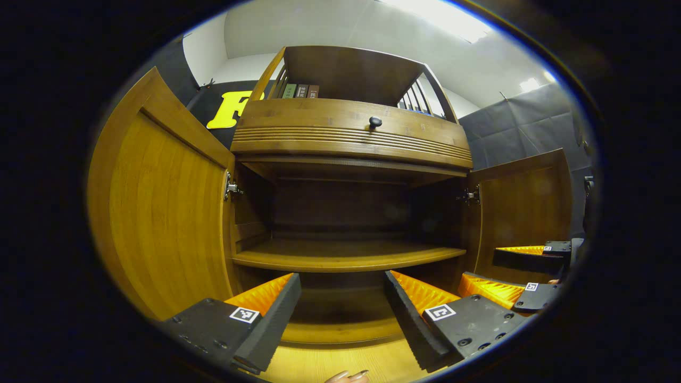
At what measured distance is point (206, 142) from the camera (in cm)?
17.2

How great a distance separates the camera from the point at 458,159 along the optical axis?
336 mm

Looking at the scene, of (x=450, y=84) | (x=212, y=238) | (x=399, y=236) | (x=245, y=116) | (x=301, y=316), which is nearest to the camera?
(x=212, y=238)

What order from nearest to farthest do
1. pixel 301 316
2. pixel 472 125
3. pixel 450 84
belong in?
pixel 301 316 → pixel 472 125 → pixel 450 84

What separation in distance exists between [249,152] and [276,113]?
0.110 metres

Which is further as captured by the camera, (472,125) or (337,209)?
(472,125)

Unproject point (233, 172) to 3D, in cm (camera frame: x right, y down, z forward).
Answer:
(-20.4, -4.7, 28.3)

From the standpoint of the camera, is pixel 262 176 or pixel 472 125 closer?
pixel 262 176

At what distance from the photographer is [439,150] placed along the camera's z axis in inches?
13.08

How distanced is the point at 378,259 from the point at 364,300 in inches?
15.10

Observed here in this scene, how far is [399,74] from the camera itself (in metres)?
0.554

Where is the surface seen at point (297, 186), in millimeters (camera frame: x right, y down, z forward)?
(-164, -29, 653)

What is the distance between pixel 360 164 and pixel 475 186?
29.3cm

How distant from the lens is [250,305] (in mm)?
79

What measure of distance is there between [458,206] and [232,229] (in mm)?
551

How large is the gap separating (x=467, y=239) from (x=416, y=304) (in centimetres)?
37.8

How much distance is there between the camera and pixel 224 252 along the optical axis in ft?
0.775

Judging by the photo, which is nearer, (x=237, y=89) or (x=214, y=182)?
(x=214, y=182)

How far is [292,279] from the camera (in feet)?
0.436

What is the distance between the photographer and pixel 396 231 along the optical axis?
0.679 m

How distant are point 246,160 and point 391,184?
1.864ft

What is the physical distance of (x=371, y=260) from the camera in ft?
1.124

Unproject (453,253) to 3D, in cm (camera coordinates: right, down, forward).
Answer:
(28.3, 16.8, 32.7)
